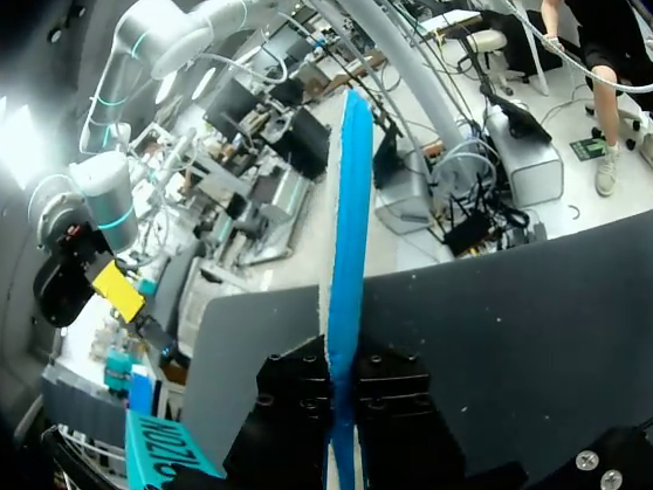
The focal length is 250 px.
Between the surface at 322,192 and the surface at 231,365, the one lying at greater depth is the surface at 322,192.
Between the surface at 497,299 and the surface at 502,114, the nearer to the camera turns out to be the surface at 497,299.
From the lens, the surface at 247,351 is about 38.0 centimetres away.
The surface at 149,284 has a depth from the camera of 199.8 centimetres.
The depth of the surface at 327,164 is 209.2 centimetres.
